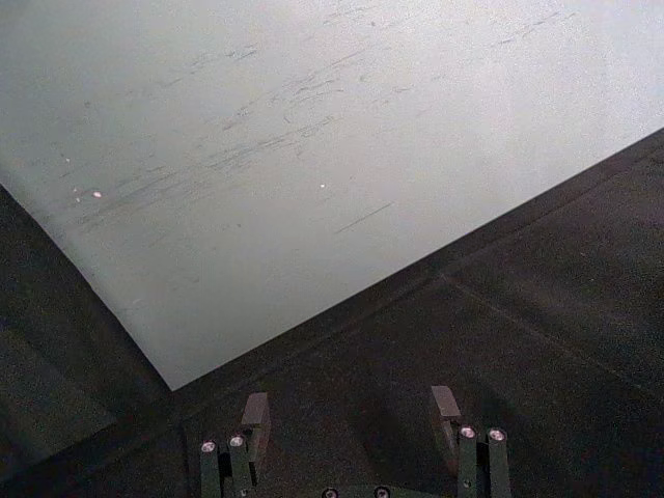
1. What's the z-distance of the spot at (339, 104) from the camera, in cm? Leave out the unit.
68.7
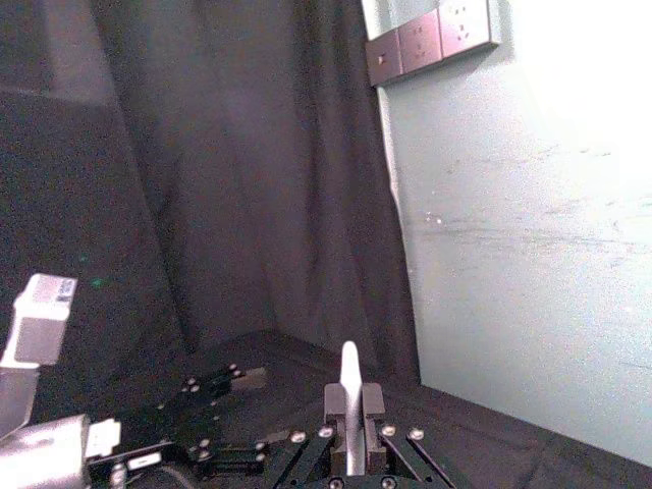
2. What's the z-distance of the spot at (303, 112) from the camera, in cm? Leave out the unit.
82.9
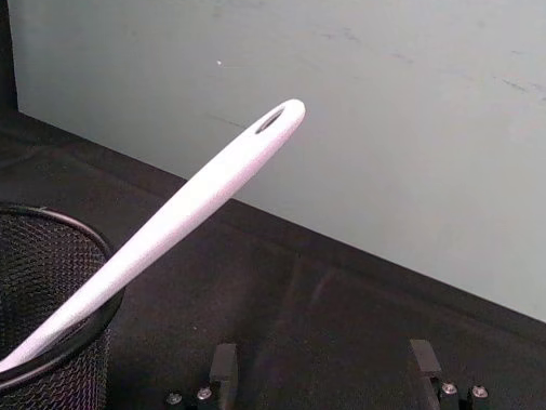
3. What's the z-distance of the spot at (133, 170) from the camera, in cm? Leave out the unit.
40.4
